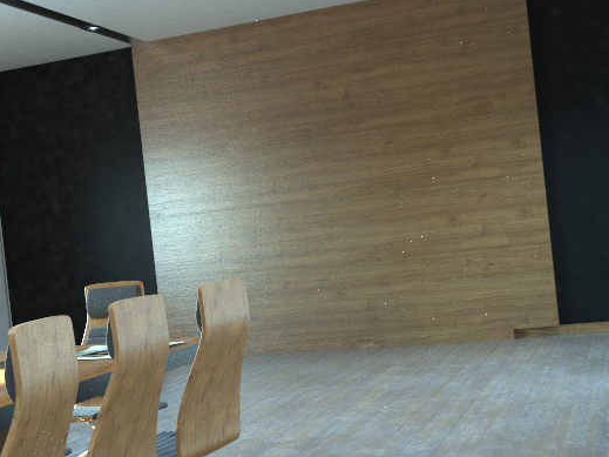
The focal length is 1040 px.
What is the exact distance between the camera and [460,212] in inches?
434

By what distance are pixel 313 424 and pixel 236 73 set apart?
222 inches

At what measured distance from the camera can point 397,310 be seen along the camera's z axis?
1123cm

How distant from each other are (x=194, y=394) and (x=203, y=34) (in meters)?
8.10

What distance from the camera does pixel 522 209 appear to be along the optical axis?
10836mm

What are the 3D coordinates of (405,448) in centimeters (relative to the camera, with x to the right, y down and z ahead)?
(58, 127, 602)

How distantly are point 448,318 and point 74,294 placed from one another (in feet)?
14.9

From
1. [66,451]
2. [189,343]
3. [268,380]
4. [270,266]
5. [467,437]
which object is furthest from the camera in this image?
[270,266]

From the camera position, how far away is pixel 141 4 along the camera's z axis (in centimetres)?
1018

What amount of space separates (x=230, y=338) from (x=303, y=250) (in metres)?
7.09

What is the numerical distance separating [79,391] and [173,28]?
315 inches

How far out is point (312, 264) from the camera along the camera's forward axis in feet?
37.7

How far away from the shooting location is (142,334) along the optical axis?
11.8ft

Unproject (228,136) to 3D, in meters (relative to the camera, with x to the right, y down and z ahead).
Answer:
(-0.86, -1.03, 11.74)

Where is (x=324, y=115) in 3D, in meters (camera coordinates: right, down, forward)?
(0.21, -1.22, 11.42)

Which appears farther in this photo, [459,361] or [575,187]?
[575,187]

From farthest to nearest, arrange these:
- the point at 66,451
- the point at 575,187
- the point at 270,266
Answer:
the point at 270,266 > the point at 575,187 > the point at 66,451

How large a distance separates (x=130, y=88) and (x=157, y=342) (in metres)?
8.87

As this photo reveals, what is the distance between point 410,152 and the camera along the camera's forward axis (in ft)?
36.6

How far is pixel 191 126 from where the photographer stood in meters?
11.9

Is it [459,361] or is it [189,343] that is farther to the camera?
[459,361]

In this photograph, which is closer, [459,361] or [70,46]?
[459,361]

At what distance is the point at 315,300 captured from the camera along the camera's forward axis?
37.7 feet
